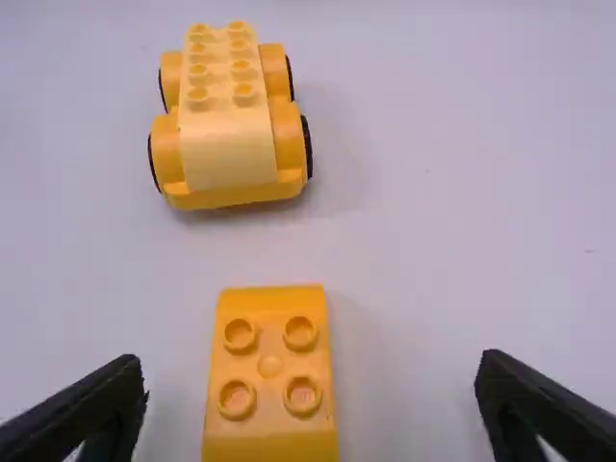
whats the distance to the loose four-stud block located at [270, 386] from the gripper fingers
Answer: 1.1 centimeters
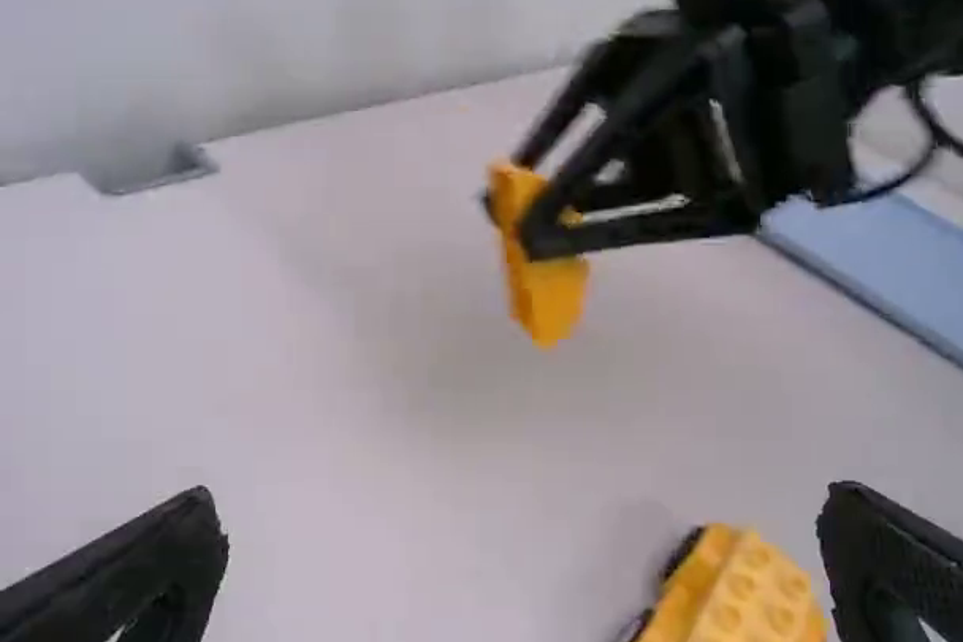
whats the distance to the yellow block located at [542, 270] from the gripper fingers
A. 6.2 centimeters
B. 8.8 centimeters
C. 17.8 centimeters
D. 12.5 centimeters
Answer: D
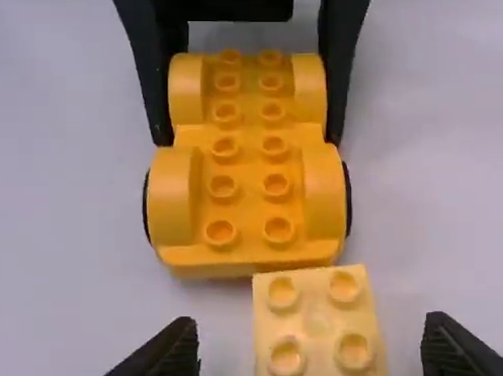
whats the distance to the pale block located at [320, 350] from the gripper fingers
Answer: 0.3 centimeters
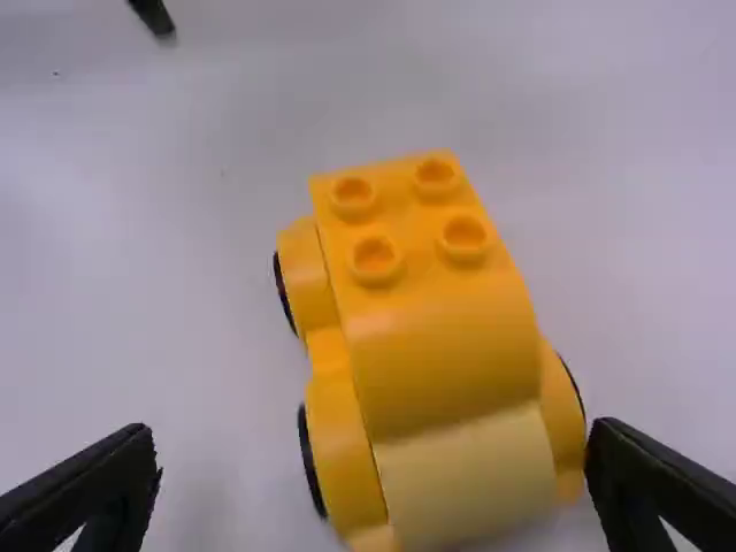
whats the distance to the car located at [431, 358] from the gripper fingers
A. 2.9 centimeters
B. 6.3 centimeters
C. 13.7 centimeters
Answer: A
